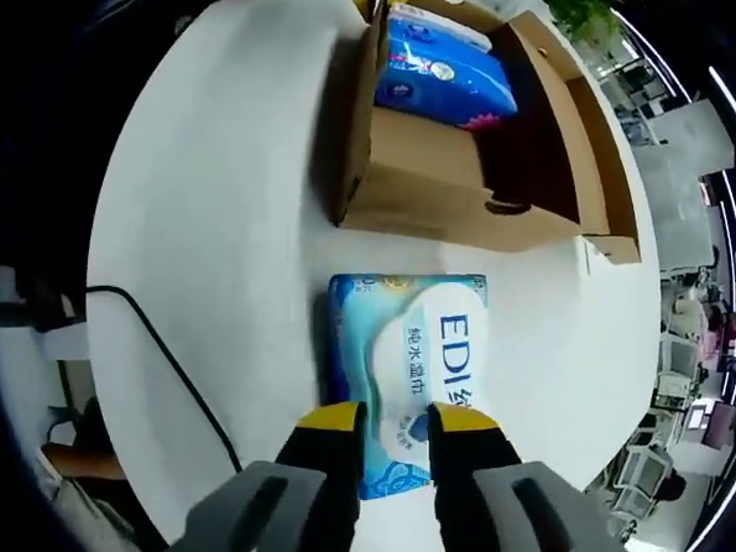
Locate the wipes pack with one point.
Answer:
(407,376)

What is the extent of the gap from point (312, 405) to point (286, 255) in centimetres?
10.9

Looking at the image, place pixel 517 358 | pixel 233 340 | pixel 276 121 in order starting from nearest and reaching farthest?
pixel 233 340 → pixel 276 121 → pixel 517 358

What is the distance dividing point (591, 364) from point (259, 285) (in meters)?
0.42

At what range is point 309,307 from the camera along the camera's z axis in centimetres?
17.8

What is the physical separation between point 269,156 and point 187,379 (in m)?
0.18

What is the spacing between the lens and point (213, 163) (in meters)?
0.17

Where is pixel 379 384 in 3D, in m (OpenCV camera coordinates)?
(0.006, 0.059, 0.134)

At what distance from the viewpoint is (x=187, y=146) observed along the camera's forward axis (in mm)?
162

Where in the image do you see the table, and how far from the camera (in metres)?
(205,244), 0.163 metres

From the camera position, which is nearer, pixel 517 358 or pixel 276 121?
pixel 276 121

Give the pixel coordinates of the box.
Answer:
[466, 172]

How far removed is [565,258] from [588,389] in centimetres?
20.3

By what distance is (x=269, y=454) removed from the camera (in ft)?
0.52

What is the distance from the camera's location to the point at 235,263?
0.550 feet

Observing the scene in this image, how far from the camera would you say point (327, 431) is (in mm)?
83

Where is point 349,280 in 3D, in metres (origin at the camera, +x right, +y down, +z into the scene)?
(-0.010, 0.002, 0.146)

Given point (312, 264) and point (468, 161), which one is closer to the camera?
point (312, 264)

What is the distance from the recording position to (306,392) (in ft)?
0.56

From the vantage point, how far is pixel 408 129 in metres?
0.21
